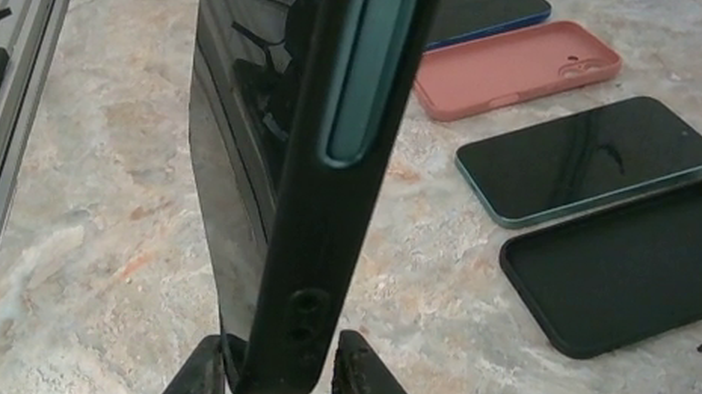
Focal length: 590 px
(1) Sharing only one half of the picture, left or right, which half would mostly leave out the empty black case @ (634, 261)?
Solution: left
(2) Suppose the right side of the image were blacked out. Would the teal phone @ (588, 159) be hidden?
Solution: yes
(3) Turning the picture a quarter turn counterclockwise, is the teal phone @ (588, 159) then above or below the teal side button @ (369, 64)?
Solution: above
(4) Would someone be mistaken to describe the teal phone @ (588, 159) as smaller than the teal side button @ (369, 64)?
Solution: yes
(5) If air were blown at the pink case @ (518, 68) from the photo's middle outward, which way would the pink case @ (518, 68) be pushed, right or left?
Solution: right
